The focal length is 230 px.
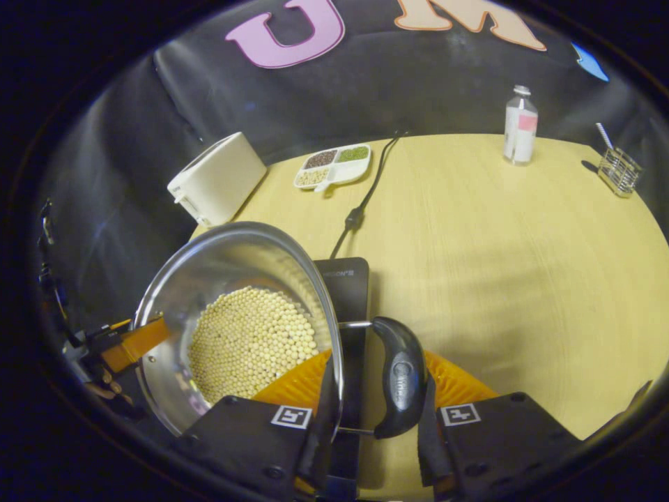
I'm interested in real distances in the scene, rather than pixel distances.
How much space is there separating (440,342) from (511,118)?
41.3 cm

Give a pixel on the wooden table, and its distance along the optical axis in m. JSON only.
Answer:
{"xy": [516, 265], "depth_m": 0.195}

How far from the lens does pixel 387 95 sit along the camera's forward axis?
0.37 metres

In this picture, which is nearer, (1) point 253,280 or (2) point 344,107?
(1) point 253,280

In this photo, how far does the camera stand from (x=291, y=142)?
20.49 inches

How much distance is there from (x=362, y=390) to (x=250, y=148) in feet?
1.75

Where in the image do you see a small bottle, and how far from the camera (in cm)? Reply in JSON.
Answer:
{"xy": [520, 125], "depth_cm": 21.5}

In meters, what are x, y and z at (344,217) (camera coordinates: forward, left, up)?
(0.329, -0.014, 0.057)

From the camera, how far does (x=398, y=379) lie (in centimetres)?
8.9

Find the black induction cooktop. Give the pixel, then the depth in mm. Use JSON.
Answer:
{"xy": [349, 279], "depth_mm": 212}

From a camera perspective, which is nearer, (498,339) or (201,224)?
(498,339)

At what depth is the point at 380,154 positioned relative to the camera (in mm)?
425

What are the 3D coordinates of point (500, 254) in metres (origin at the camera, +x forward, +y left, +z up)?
(0.212, -0.197, -0.003)

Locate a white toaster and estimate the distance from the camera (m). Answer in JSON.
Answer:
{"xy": [217, 178], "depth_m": 0.359}

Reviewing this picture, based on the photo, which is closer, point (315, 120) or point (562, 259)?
point (562, 259)

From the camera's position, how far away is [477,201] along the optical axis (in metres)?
0.27

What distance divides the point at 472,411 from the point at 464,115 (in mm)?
590

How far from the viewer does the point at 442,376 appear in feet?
0.28

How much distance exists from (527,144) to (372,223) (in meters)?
0.34

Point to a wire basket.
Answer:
(618, 170)

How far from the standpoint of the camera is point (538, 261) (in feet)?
0.61

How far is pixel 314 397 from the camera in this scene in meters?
0.08

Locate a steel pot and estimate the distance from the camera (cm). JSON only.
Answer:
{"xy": [224, 265], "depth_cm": 22.2}
